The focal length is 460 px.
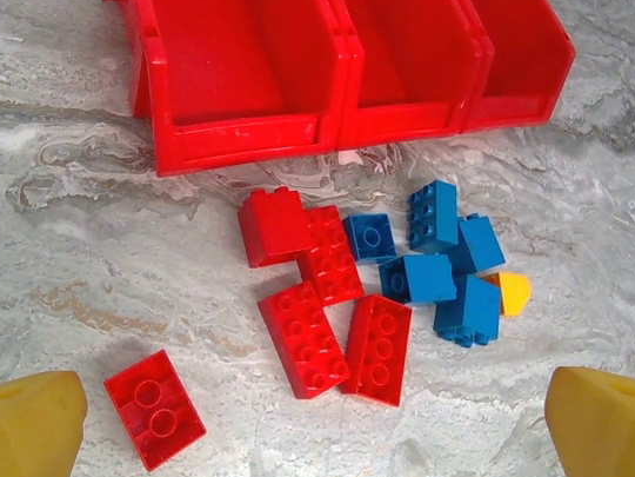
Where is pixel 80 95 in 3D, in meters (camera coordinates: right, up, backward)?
(-0.147, 0.088, -0.278)

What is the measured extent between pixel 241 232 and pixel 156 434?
12.6 cm

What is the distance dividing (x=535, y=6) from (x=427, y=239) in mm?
252

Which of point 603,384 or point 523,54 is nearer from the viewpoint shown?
point 603,384

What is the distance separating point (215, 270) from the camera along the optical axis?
0.931 feet

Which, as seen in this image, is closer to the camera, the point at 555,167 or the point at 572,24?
the point at 555,167

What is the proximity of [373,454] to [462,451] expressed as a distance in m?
0.072

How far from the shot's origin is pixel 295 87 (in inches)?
12.66

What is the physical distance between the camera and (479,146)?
1.395 ft

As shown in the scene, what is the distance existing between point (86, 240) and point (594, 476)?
252 millimetres

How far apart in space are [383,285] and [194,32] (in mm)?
228

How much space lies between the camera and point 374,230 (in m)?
0.317

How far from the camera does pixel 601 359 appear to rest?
16.15 inches

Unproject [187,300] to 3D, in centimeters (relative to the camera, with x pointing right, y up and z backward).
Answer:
(-7.6, -3.7, -27.1)

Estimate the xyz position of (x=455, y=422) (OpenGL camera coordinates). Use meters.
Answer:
(0.096, -0.128, -0.326)

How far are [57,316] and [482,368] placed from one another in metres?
0.289

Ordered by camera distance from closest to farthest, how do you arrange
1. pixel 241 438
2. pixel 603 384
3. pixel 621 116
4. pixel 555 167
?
1. pixel 603 384
2. pixel 241 438
3. pixel 555 167
4. pixel 621 116

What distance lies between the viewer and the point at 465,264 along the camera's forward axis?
13.37 inches

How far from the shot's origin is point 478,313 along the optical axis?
0.324 m

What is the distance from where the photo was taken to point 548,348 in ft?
1.269

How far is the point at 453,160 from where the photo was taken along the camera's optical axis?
15.93 inches

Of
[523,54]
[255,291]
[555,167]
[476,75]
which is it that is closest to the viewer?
[255,291]
